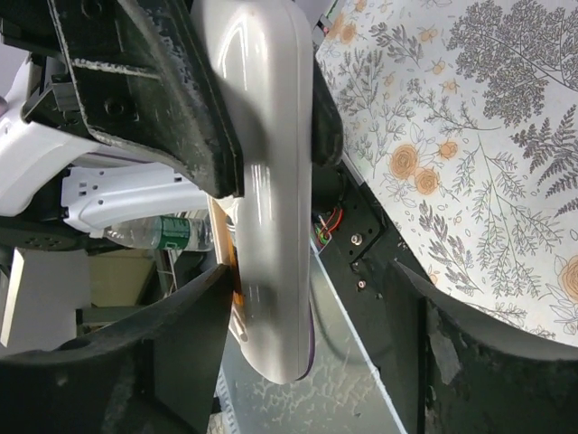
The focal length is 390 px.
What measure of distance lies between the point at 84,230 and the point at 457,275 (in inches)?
15.68

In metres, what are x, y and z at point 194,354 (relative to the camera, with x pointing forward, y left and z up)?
(0.102, 0.024, -0.036)

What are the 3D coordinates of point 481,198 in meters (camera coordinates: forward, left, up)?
(0.360, -0.183, 0.018)

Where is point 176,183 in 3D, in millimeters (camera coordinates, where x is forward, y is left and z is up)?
(429, 121, 35)

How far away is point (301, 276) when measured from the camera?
12.1 cm

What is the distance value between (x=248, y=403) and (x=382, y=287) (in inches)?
13.72

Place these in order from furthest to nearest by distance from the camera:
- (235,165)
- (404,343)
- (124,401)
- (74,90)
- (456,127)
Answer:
1. (456,127)
2. (74,90)
3. (404,343)
4. (235,165)
5. (124,401)

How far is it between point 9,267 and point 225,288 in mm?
654

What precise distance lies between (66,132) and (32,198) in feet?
0.561

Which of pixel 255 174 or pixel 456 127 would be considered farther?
pixel 456 127

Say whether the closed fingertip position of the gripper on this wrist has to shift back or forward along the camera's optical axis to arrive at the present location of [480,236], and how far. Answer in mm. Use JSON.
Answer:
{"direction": "forward", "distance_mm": 207}

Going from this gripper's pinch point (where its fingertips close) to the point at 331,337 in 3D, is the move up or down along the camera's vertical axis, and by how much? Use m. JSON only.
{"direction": "down", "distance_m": 0.137}

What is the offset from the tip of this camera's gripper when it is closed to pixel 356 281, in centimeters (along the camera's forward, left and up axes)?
(32.5, -7.5, -5.9)

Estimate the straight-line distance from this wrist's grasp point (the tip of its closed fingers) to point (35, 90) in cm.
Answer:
23.1

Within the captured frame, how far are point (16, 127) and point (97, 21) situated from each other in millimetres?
204

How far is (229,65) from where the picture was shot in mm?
90

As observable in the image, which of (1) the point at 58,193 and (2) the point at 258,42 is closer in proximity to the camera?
(2) the point at 258,42

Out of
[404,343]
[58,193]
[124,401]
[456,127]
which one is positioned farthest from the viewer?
[58,193]

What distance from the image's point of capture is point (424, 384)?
0.096 metres

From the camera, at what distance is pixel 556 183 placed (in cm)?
30.9

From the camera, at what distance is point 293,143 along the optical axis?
96 millimetres

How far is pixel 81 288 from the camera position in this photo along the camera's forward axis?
7.278ft

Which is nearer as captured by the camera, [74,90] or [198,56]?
[198,56]

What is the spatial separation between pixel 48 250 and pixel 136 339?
454 mm

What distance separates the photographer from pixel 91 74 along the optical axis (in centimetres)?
13.0

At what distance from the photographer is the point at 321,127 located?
99 millimetres

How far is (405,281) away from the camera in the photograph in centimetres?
11.5
